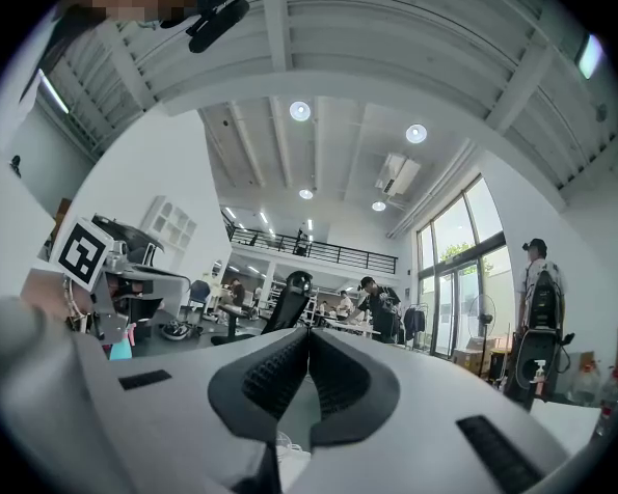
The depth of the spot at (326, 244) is 6.9 m.
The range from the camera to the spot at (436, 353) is 3.1 m.
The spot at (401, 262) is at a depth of 6.2 m.
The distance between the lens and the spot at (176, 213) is 2.4 m.
